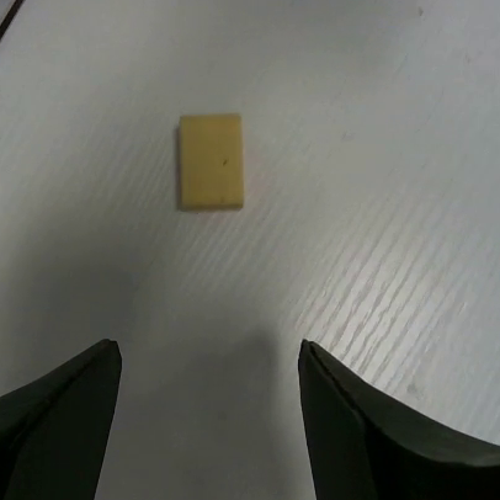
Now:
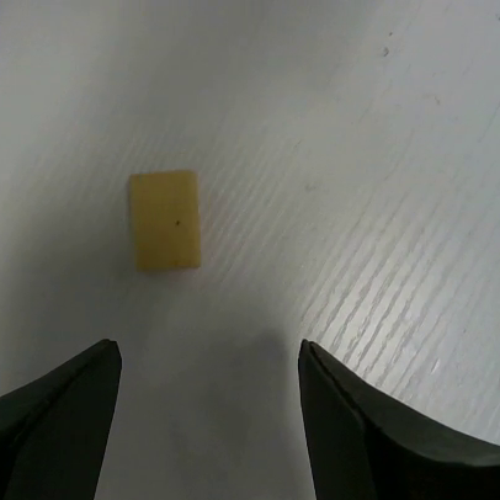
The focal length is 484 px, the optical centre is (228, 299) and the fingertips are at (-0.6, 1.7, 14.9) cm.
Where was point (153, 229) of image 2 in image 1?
[200, 167]
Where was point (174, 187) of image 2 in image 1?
[221, 129]
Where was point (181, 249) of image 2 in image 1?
[227, 187]
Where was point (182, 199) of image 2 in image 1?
[229, 140]
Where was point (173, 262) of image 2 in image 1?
[219, 199]
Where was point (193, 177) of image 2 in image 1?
[239, 121]
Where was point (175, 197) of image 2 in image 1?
[222, 138]
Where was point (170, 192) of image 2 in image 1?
[218, 133]
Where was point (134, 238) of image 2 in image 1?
[182, 175]
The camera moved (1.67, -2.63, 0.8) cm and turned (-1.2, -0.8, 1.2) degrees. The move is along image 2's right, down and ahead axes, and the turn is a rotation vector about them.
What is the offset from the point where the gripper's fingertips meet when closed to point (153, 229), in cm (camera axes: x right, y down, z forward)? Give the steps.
Match in image 1: (200, 167)
Lens distortion: small
Corrected for the turn = (200, 167) rotated by (1.2, 0.8, -1.2) degrees = (204, 157)
Parallax in y = 157 - 229 = -72 px
Pixels from centre = 157 - 299 = -142 px
Depth = (focal length × move down - pixels from centre × move ahead) / parallax = (484 × (-2.63) - (-142) × 0.8) / (-72) = (-1272.92 - (-113.6)) / (-72) = -1159.32 / (-72) = 16.1 cm
Right of the camera = (x - centre x) × depth / focal length = (153 - 228) × 16.1 / 484 = -2.5 cm
Down from the camera = (y - centre y) × depth / focal length = (229 - 299) × 16.1 / 484 = -2.3 cm
Offset = (right, down, depth) - fingertips = (-2.5, -2.3, 16.1) - (-0.6, 1.7, 14.9) = (-1.9, -4.0, 1.2) cm
Between the fingers? no
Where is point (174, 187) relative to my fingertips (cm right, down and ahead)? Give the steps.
Match in image 1: (221, 129)
Lens distortion: small
Corrected for the turn = (221, 129) rotated by (1.2, 0.8, -1.2) degrees = (224, 118)
Parallax in y = 118 - 187 = -69 px
Pixels from centre = 118 - 299 = -181 px
Depth = (focal length × move down - pixels from centre × move ahead) / parallax = (484 × (-2.63) - (-181) × 0.8) / (-69) = (-1272.92 - (-144.8)) / (-69) = -1128.12 / (-69) = 16.3 cm
Right of the camera = (x - centre x) × depth / focal length = (174 - 228) × 16.3 / 484 = -1.8 cm
Down from the camera = (y - centre y) × depth / focal length = (187 - 299) × 16.3 / 484 = -3.8 cm
Offset = (right, down, depth) - fingertips = (-1.8, -3.8, 16.3) - (-0.6, 1.7, 14.9) = (-1.2, -5.5, 1.4) cm
Between the fingers? no
